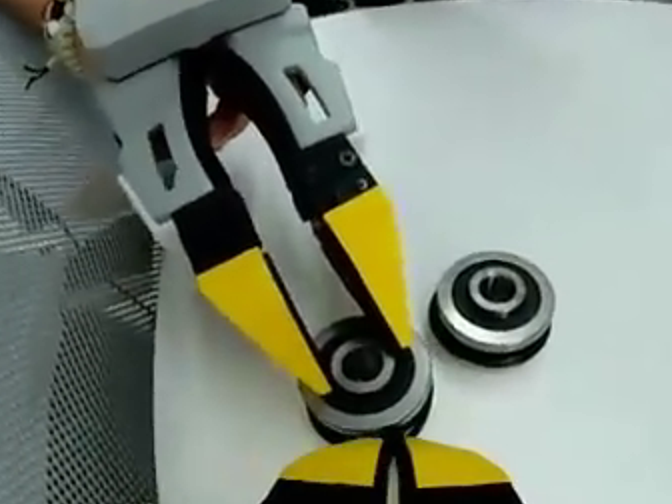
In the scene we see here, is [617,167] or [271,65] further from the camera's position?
[617,167]

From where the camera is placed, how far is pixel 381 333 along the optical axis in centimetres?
13.2

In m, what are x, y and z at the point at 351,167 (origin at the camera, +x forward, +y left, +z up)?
(0.130, -0.004, 0.026)

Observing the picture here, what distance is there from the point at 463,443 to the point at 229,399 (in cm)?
8.3

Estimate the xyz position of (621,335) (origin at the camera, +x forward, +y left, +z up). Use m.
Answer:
(0.132, -0.106, -0.033)

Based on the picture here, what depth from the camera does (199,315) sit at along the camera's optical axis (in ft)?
0.580

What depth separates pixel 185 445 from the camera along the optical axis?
0.442 ft

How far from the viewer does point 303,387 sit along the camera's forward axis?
126 mm

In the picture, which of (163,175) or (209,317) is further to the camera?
(209,317)

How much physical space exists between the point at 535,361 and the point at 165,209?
13.3 centimetres

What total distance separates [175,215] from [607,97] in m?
0.309

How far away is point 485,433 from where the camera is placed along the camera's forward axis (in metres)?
0.121

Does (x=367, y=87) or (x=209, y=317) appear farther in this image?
(x=367, y=87)

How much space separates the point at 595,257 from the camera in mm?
160

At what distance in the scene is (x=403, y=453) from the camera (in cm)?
10.1

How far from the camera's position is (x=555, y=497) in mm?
100
